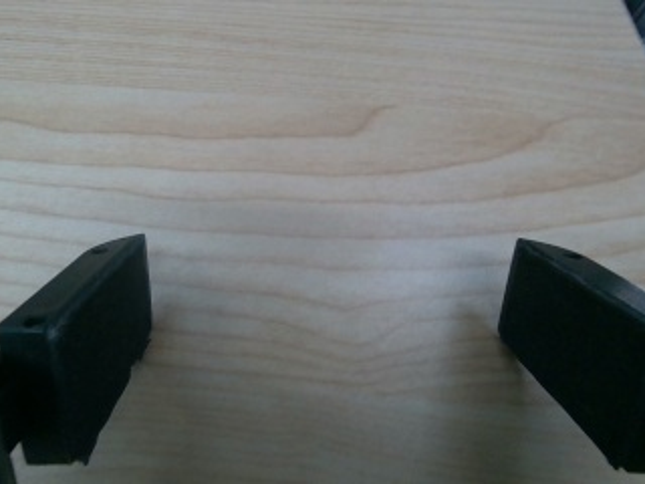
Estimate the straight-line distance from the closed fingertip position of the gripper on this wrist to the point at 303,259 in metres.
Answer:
0.005

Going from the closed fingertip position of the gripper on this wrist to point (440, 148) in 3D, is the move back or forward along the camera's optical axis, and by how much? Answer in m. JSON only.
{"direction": "forward", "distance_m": 0.018}

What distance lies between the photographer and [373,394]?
0.318 ft

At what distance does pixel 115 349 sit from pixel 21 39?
0.417ft

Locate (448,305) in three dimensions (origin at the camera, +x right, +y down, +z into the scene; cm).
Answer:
(3.0, 1.5, 10.8)

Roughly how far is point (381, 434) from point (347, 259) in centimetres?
4.1

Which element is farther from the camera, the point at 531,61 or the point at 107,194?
the point at 531,61

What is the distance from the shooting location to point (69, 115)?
12.4cm

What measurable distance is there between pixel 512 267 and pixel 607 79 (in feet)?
0.333

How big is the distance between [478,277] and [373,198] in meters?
0.033

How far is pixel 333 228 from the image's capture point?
0.115m

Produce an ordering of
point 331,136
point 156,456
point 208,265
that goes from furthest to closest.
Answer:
point 331,136
point 208,265
point 156,456

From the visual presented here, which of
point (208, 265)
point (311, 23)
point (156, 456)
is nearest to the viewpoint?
point (156, 456)

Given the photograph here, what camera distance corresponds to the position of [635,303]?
2.69 inches

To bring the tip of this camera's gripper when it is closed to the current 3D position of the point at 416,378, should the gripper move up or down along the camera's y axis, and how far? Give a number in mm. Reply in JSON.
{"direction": "down", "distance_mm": 24}

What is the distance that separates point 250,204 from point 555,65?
0.114 m

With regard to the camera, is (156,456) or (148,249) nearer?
(156,456)

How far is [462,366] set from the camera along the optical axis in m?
0.102

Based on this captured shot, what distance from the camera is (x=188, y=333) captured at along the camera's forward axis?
98 millimetres

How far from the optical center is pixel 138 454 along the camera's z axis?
86mm

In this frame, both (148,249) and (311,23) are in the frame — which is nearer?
(148,249)

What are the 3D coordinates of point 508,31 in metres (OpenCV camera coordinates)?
(0.065, -0.074, 0.160)

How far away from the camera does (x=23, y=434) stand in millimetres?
59

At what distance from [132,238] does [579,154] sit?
0.126 metres

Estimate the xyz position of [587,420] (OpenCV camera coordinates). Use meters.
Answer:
(0.042, 0.029, 0.074)

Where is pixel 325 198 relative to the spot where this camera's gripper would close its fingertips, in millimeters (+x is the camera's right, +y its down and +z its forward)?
(2, -18, 6)

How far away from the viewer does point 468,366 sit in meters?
0.102
